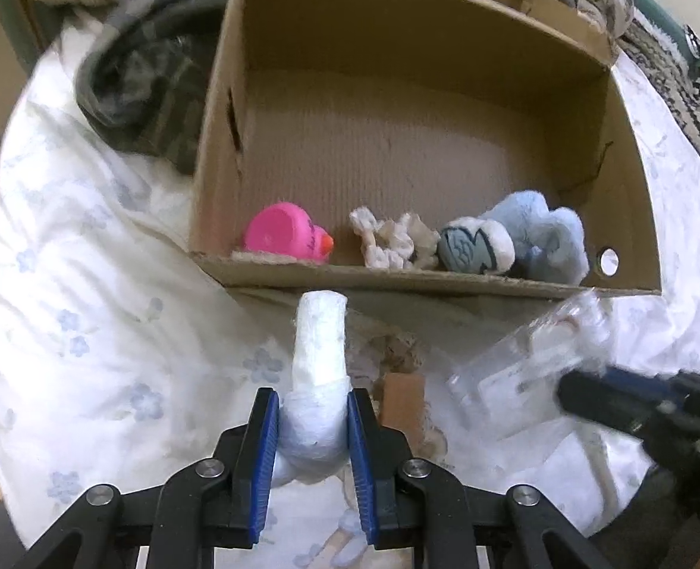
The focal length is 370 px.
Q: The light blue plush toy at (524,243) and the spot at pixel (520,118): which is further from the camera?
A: the spot at pixel (520,118)
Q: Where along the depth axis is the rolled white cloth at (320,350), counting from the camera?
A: Maybe 12.1 cm.
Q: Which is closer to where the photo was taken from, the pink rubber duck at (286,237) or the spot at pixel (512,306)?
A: the pink rubber duck at (286,237)
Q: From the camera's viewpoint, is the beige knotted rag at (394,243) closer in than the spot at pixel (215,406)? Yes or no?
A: No
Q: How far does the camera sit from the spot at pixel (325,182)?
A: Maybe 24.3 cm.
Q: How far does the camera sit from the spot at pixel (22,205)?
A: Around 19.9 cm.
